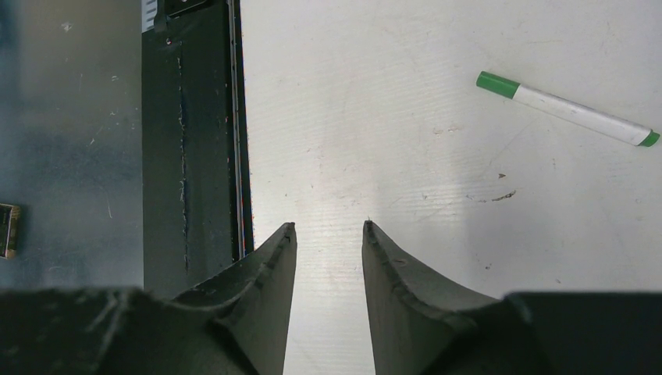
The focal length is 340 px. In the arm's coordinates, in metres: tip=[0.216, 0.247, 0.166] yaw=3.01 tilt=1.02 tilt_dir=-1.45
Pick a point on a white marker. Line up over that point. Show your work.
White marker: at (621, 129)
Where the gripper would land: (395, 225)
Offset right in the picture: about 0.161 m
Offset up in the picture: about 0.068 m
Picture right, in the arm's axes = (cos(yaw), sin(yaw)) = (cos(3.01), sin(3.01)) = (-0.991, 0.131)
Picture up, in the arm's axes = (-sin(yaw), cos(yaw)) = (-0.131, -0.991)
Move = offset right * picture right + offset up * picture up = 0.161 * (-0.991, 0.131) + 0.068 * (-0.131, -0.991) = (-0.168, -0.046) m
Goal = tip + move = (0.216, 0.247) + (-0.168, -0.046) = (0.048, 0.201) m
Length of the move = sqrt((-0.168)^2 + (-0.046)^2) = 0.174 m
Lined up before the move (within 0.02 m)? 0.174 >= 0.02, so no
